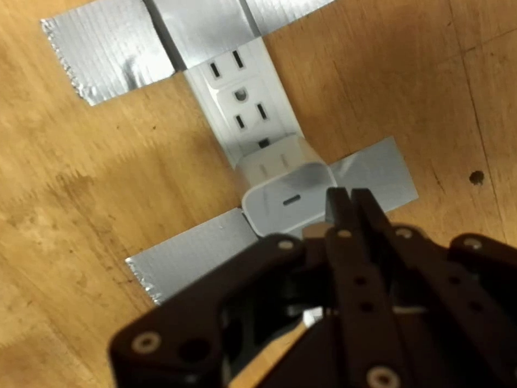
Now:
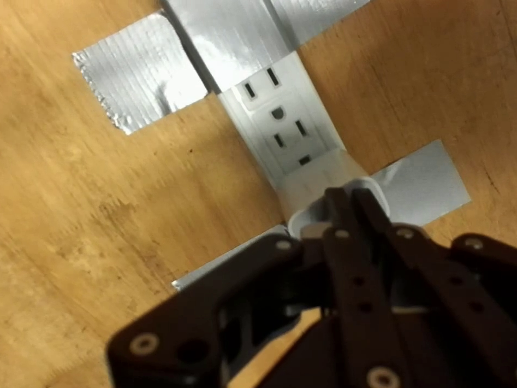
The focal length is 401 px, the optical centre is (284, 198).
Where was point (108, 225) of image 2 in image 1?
[64, 196]
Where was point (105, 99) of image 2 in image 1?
[70, 68]
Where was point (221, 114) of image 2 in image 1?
[187, 93]
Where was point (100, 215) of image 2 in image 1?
[56, 185]
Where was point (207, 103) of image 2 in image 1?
[173, 81]
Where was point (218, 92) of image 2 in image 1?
[184, 68]
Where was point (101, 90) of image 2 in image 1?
[67, 59]
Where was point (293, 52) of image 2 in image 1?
[259, 38]
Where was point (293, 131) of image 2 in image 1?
[255, 113]
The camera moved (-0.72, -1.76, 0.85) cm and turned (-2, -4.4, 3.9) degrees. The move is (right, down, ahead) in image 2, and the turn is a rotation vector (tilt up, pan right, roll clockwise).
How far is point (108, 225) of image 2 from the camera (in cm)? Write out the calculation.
Match in image 1: (64, 196)
Lens distortion: small
With the camera's turn undone = (64, 196) rotated by (2, 4.4, -3.9) degrees = (102, 196)
Disparity in y = 196 - 225 = -29 px
Pixels from centre = 196 - 198 = -2 px
Depth = (focal length * move down - pixels from centre * move ahead) / disparity = (401 * (-1.76) - (-2) * 0.85) / (-29) = (-705.76 - (-1.7)) / (-29) = -704.06 / (-29) = 24.3 cm
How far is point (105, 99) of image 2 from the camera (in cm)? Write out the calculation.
Match in image 1: (70, 68)
Lens distortion: small
With the camera's turn undone = (70, 68) rotated by (2, 4.4, -3.9) degrees = (98, 71)
Disparity in y = 71 - 99 = -28 px
Pixels from centre = 71 - 198 = -127 px
Depth = (focal length * move down - pixels from centre * move ahead) / disparity = (401 * (-1.76) - (-127) * 0.85) / (-28) = (-705.76 - (-107.95)) / (-28) = -597.81 / (-28) = 21.4 cm
